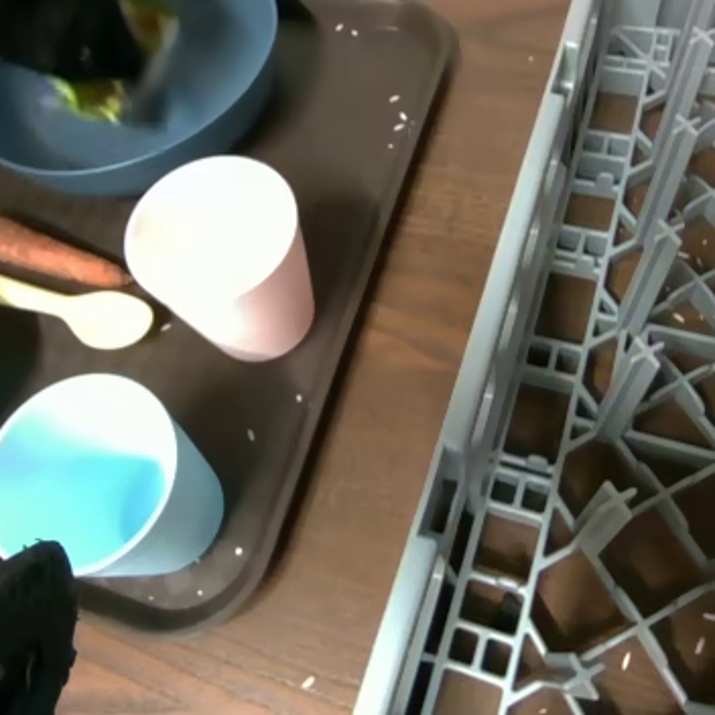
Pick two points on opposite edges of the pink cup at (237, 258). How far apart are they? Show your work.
Real size ≈ 7.2 cm
Endpoints: (136, 279), (303, 245)
Size in the image = sqrt((303 - 136)^2 + (279 - 245)^2) = 170 px
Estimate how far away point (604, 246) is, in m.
0.337
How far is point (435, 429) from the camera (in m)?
0.321
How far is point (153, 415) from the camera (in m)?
0.260
